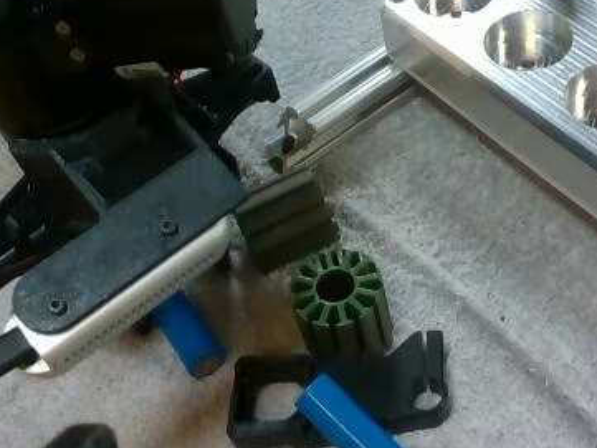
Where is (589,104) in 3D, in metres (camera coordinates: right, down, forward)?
(0.131, -0.054, 0.450)

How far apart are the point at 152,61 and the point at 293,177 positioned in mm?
136

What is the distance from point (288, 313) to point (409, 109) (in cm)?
13.8

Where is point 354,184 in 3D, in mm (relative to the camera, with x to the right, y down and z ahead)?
(29, -20, 516)

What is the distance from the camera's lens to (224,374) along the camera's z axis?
454mm

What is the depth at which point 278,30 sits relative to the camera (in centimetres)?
59.9

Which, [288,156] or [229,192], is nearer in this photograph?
[229,192]

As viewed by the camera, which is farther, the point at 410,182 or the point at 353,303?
the point at 410,182

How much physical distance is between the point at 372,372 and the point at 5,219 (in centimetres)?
16.1

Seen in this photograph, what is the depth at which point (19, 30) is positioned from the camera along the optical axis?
31.3cm

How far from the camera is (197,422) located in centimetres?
44.2

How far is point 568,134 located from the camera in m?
0.428

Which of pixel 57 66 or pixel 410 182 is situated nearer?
pixel 57 66

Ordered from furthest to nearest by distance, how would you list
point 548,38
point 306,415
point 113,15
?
point 548,38 → point 306,415 → point 113,15

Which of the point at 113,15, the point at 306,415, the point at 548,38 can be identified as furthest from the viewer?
the point at 548,38

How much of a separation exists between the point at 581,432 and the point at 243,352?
0.493ft

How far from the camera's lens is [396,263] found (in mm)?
482

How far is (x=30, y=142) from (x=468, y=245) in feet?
0.731

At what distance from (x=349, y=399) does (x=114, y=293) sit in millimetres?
133

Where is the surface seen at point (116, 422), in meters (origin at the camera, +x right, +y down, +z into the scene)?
(-0.080, 0.088, 0.451)

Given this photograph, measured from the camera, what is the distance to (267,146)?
533 millimetres

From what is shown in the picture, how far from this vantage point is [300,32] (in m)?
0.595

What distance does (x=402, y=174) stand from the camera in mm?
516
